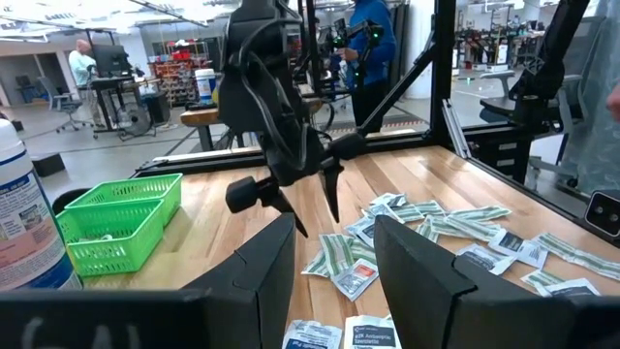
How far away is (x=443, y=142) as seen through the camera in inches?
30.49

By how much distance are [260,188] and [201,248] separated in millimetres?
141

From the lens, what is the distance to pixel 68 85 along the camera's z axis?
4.696 m

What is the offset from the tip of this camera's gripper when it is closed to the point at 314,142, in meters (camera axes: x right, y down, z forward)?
(-0.007, -0.057, 0.234)

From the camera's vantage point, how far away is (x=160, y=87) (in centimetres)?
463.1

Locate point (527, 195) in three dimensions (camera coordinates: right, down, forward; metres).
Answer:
(0.350, 0.028, 0.505)

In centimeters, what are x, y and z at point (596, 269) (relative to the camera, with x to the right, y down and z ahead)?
(30.6, 9.8, 33.5)

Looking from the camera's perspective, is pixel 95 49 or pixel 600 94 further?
pixel 95 49

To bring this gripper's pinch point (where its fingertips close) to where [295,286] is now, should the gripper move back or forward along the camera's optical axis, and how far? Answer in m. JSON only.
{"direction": "forward", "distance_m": 0.247}

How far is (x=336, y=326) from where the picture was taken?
30.0 centimetres

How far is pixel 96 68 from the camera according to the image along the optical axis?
442.0cm

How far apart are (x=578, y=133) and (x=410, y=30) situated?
179.2 centimetres

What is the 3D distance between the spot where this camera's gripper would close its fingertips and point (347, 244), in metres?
0.320

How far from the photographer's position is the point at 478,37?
168.89 inches

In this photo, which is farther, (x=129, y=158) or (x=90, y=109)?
(x=90, y=109)

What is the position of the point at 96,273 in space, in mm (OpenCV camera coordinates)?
(-280, 125, 404)

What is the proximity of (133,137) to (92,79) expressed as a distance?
3.035 ft

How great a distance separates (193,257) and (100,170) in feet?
12.131

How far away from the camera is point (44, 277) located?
0.991 ft

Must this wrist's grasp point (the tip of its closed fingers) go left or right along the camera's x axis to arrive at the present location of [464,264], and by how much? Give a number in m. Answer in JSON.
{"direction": "right", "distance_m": 0.024}

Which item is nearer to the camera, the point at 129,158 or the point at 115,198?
the point at 115,198

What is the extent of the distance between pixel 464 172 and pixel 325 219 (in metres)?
0.314

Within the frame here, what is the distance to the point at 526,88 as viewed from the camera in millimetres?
780

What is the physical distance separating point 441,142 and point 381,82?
4.519 feet

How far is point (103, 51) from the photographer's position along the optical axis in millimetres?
4375

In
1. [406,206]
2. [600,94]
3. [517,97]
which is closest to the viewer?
[406,206]

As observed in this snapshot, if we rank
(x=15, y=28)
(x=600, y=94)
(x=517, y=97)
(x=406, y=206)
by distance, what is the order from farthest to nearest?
1. (x=15, y=28)
2. (x=600, y=94)
3. (x=517, y=97)
4. (x=406, y=206)
